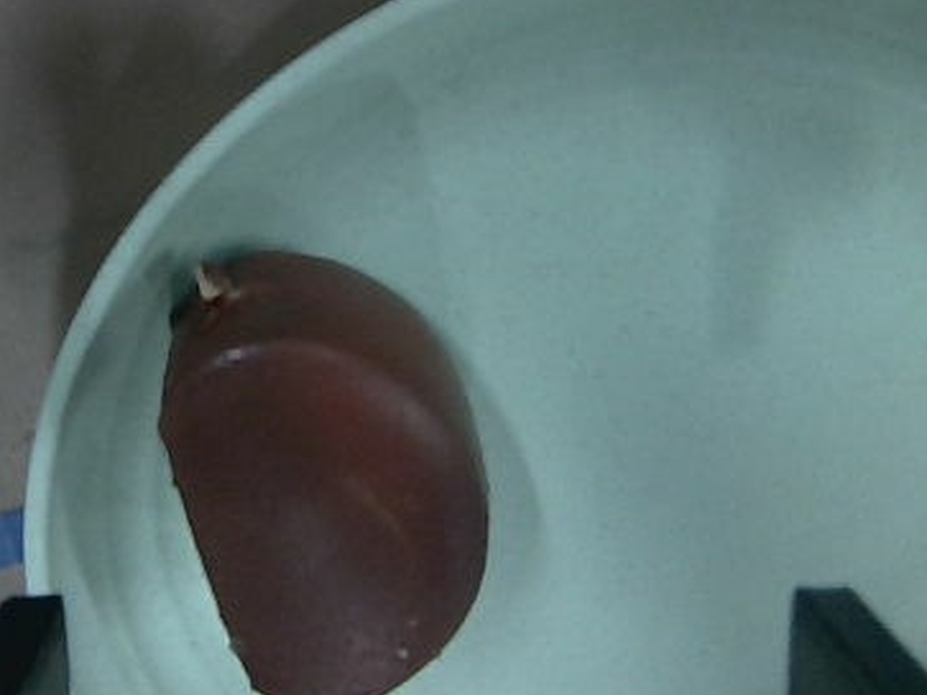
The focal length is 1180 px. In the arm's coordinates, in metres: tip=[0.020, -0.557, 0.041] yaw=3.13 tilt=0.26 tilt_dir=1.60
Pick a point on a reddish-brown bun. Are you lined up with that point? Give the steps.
Reddish-brown bun: at (325, 512)
Where the gripper would land: (419, 616)
Error right in the picture ≈ -0.012 m
Error up in the picture ≈ 0.018 m
Picture right, in the arm's axes = (cos(yaw), sin(yaw)) = (cos(3.13), sin(3.13)) = (-1.000, 0.012)
Picture up, in the arm's axes = (-sin(yaw), cos(yaw)) = (-0.012, -1.000)
Move = error right * picture right + error up * picture up = -0.012 * (-1.000, 0.012) + 0.018 * (-0.012, -1.000) = (0.012, -0.018) m
New position = tip + move = (0.020, -0.557) + (0.012, -0.018) = (0.032, -0.575) m
Length of the move = sqrt(0.012^2 + (-0.018)^2) = 0.022 m
Lined up (within 0.02 m)? 0.022 >= 0.02, so no
